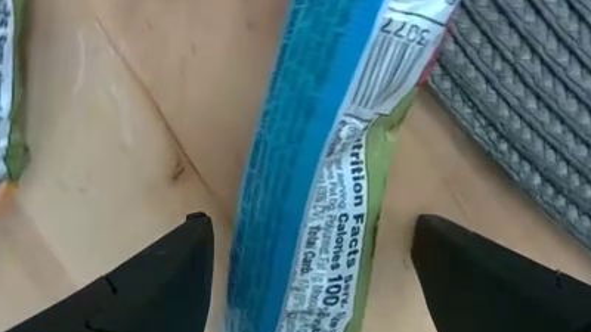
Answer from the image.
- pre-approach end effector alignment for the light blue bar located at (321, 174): left: 0.3 cm / up: 2.2 cm
